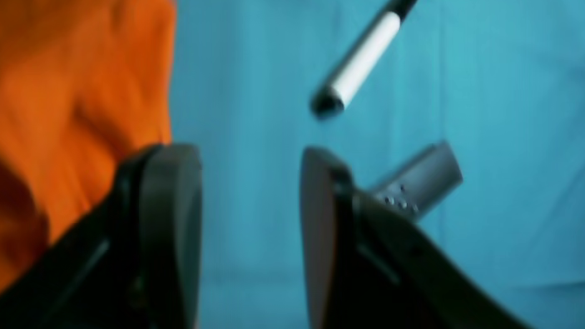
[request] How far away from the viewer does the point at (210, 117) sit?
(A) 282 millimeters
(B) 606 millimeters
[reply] (A)
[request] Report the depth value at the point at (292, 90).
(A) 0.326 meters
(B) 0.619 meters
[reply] (A)
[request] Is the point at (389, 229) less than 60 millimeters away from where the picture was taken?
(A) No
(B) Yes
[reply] (A)
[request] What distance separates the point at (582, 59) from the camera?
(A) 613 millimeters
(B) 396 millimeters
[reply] (A)
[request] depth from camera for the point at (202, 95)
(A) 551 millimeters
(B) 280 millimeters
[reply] (B)
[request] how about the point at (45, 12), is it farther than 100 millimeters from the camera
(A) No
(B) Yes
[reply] (B)
